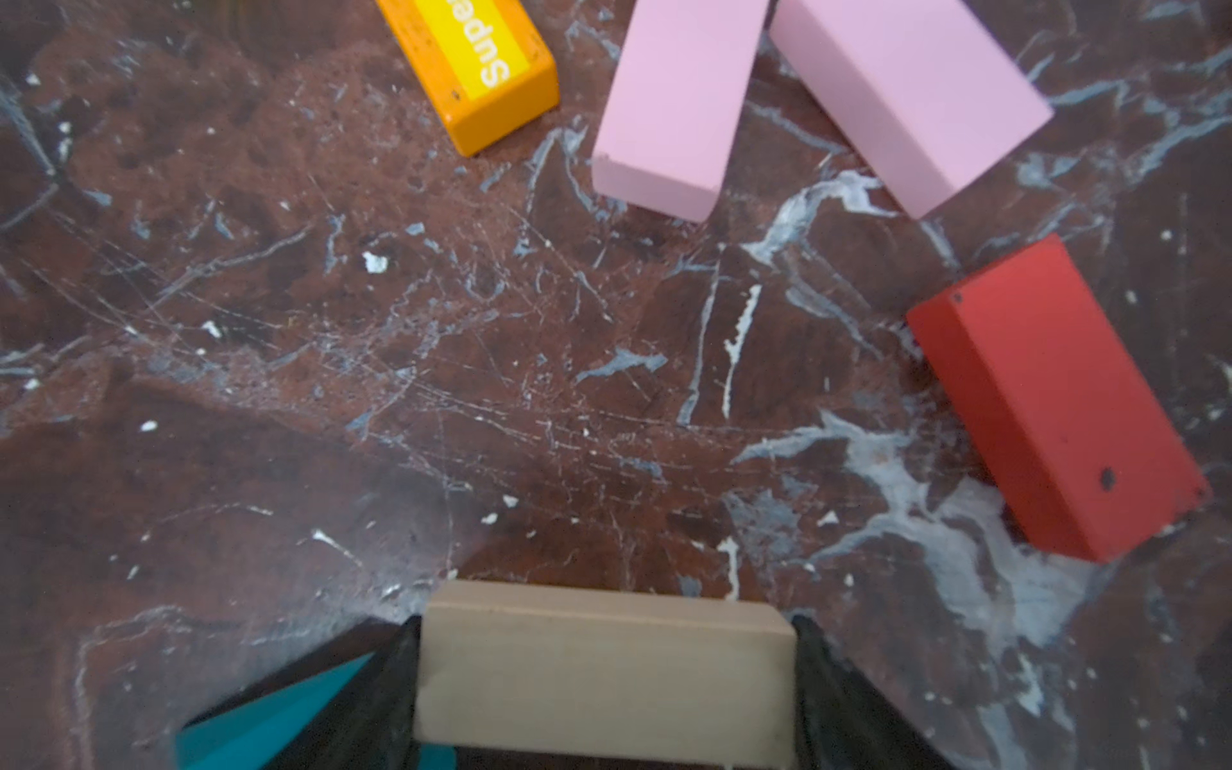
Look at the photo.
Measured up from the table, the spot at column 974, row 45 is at 15 millimetres.
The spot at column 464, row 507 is 0 millimetres above the table.
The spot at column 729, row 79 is 15 millimetres above the table.
